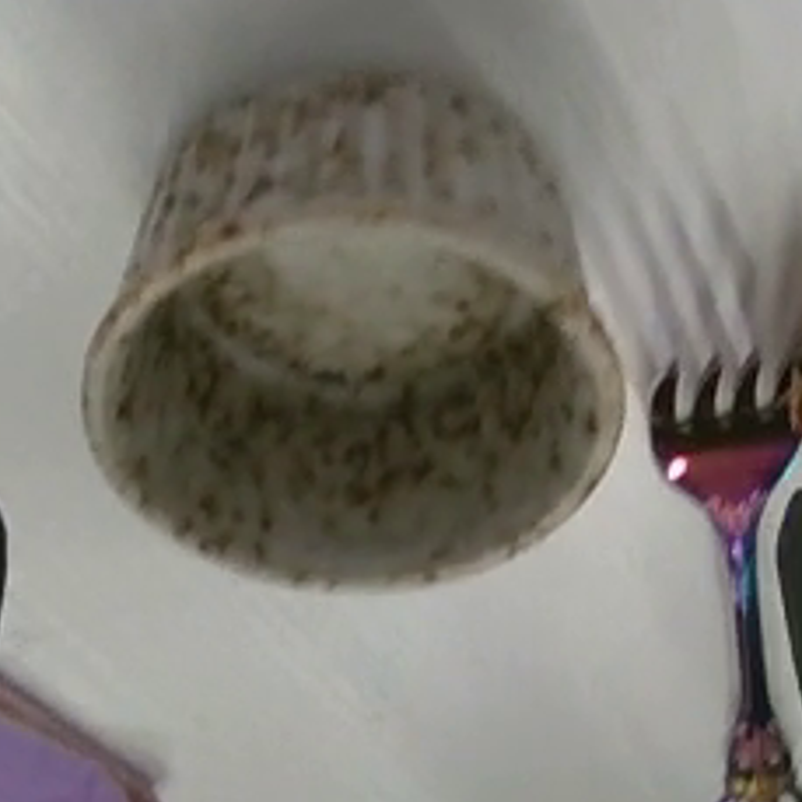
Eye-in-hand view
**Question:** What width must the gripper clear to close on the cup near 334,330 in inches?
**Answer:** That'd be about 3 inches.

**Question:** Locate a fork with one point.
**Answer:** 737,593

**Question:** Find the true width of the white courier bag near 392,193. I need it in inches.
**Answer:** This photo doesn't show any white courier bag.

